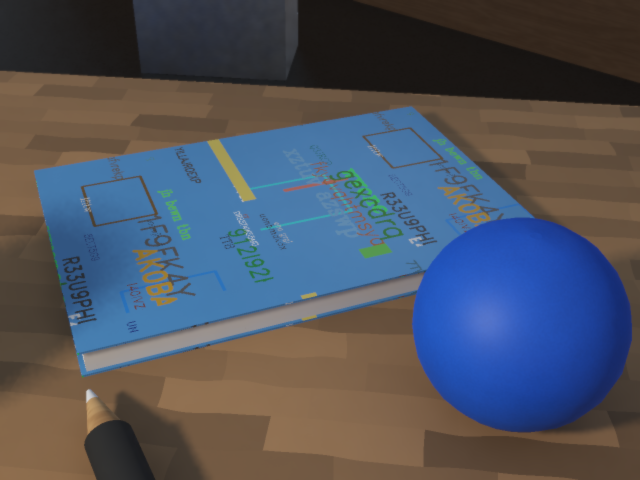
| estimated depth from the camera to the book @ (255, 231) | 36.7 centimeters |
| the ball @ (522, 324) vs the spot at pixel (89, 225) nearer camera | the ball @ (522, 324) |
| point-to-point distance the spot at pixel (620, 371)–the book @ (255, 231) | 16.7 centimeters |
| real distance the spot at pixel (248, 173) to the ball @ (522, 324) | 19.6 centimeters |
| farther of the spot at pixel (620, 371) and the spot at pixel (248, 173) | the spot at pixel (248, 173) |
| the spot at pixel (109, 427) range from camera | 26.7 centimeters |
